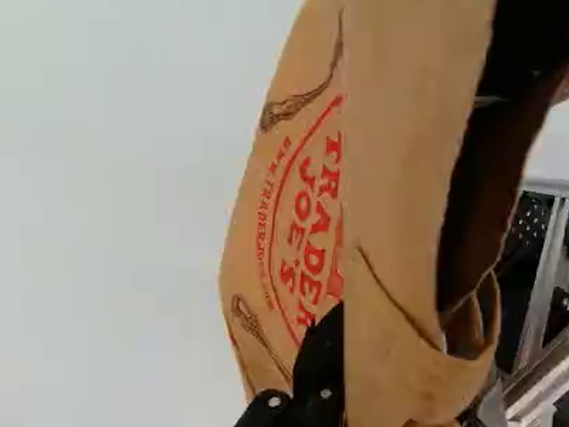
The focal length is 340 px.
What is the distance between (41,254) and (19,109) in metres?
0.335

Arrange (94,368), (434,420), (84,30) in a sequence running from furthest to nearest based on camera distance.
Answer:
(94,368) → (84,30) → (434,420)

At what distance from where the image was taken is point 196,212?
0.843 m

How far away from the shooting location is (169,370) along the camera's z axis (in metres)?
0.921

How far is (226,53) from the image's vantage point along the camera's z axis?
0.781 meters

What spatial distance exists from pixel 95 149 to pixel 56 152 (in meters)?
0.099

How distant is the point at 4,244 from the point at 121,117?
0.458 m

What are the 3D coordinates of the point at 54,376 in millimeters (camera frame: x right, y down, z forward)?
(-624, 451, 1001)

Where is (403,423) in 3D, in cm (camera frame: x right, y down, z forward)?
(4.0, 7.2, 10.4)

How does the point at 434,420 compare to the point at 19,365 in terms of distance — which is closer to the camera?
the point at 434,420

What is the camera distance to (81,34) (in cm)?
85.2

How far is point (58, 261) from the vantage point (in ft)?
3.093

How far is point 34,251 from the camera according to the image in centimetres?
95.4

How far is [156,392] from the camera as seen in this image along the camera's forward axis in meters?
0.940

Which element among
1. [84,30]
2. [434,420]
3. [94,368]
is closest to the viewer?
[434,420]

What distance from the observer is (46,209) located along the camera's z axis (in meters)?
0.930

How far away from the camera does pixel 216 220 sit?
833 mm

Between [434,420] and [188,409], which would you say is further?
[188,409]

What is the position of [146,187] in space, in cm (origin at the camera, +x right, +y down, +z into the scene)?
(-30.6, -5.3, 86.3)

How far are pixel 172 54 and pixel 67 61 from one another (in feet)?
0.779

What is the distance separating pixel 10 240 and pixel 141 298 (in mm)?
349

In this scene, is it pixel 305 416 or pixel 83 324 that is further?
pixel 83 324

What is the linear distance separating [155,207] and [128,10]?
1.323 feet
